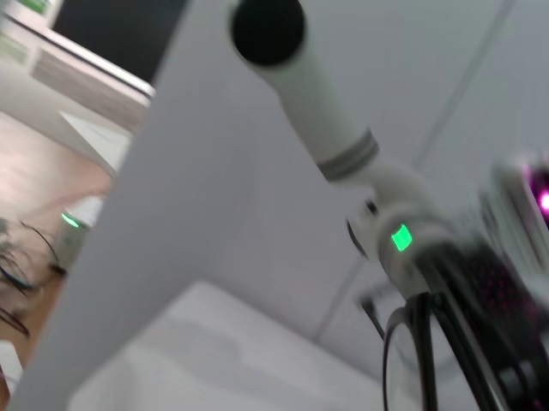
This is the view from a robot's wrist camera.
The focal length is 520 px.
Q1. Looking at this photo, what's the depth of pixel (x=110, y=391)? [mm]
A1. 462

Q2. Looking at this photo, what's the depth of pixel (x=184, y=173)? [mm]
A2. 786

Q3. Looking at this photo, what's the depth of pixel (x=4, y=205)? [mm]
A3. 2681

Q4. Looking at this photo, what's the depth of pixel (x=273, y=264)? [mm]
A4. 788

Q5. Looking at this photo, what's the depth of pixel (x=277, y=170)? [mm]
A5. 768

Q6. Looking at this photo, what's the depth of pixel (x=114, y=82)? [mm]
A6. 3691

